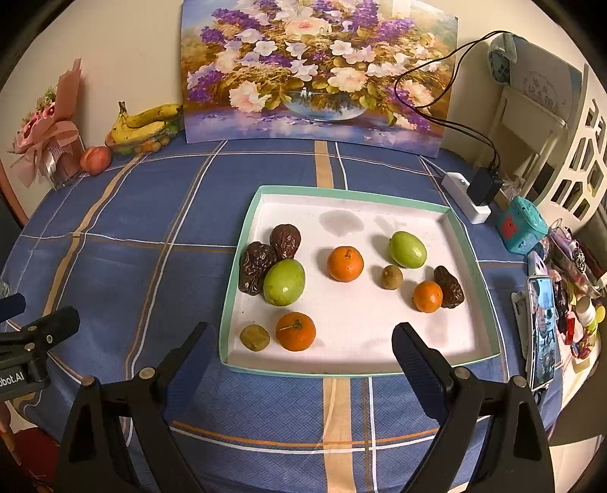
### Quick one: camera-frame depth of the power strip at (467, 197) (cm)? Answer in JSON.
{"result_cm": 33.3}

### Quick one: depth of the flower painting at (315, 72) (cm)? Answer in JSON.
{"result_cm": 34.4}

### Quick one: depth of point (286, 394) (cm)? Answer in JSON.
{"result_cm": 18.2}

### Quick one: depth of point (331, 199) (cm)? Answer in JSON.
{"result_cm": 31.0}

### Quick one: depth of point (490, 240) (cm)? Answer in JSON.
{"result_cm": 30.8}

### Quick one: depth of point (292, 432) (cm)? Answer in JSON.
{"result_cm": 16.0}

